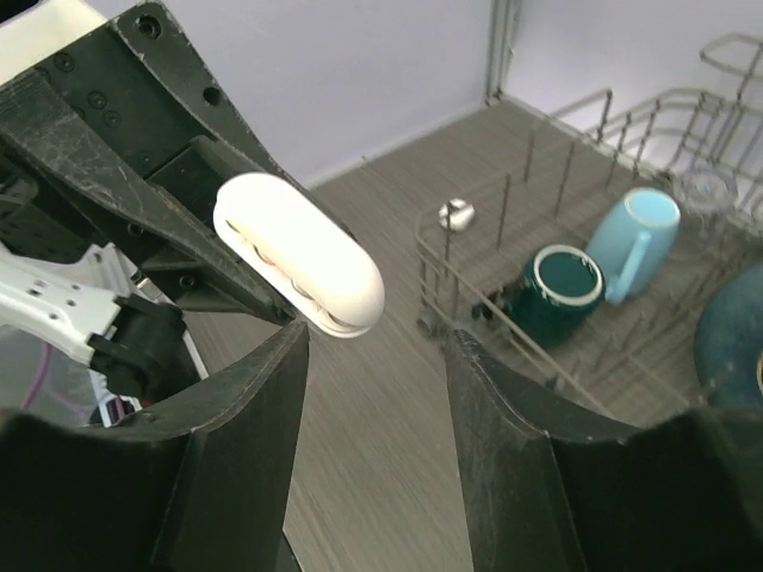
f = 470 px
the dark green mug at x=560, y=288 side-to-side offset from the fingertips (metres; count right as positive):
0.177
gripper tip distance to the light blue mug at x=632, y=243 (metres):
0.447
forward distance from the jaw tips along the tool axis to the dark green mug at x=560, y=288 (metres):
0.211
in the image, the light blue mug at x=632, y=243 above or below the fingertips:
above
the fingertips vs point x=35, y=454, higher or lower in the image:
higher
